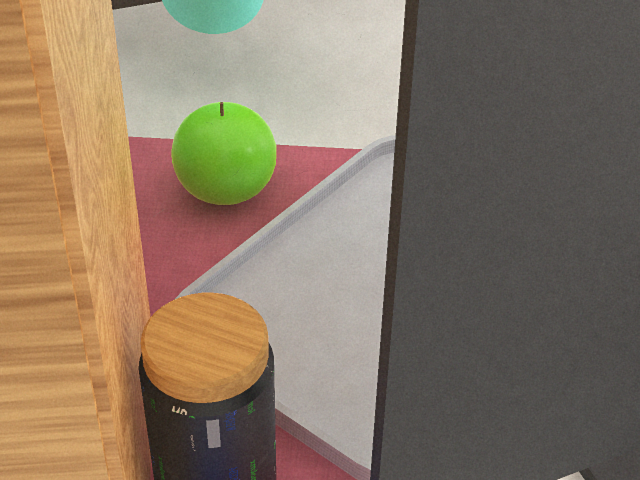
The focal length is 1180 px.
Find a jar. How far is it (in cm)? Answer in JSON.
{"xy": [209, 390], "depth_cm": 54.3}
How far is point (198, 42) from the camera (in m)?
0.984
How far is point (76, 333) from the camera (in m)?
0.436
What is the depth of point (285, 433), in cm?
69.1
